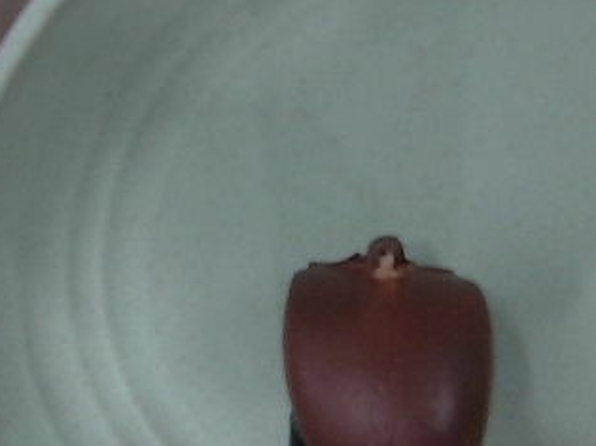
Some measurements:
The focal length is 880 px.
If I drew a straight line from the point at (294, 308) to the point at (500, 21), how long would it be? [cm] The direct distance between the point at (294, 308) and the point at (500, 21) works out to 5.7 centimeters.
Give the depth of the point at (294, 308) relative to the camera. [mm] From the lens, the point at (294, 308) is about 144 millimeters away.
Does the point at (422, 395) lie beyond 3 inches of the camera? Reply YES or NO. YES
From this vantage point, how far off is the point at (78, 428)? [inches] From the lens, the point at (78, 428) is about 6.7 inches away.
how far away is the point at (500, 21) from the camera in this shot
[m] The point at (500, 21) has a depth from the camera of 0.138 meters.
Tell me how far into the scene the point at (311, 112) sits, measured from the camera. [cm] Seen from the camera, the point at (311, 112) lies at a depth of 14.7 centimeters.
